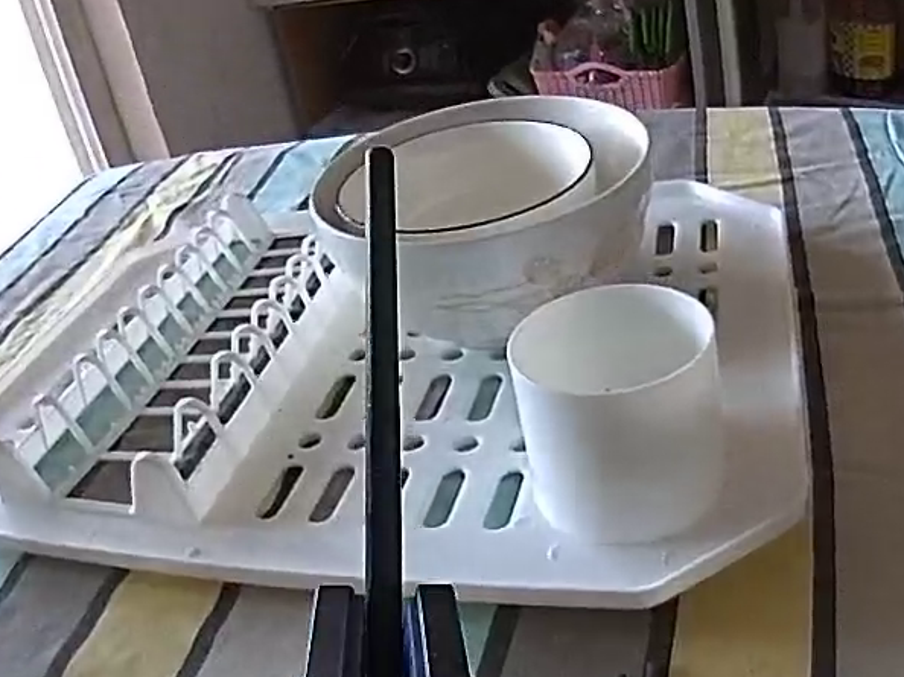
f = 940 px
Input: Wider than 3.2 centimetres? I mean the cup at [620, 406].
Output: yep
Input: Camera distance of the dish rack at [180, 426]?
Output: roughly 41.6 centimetres
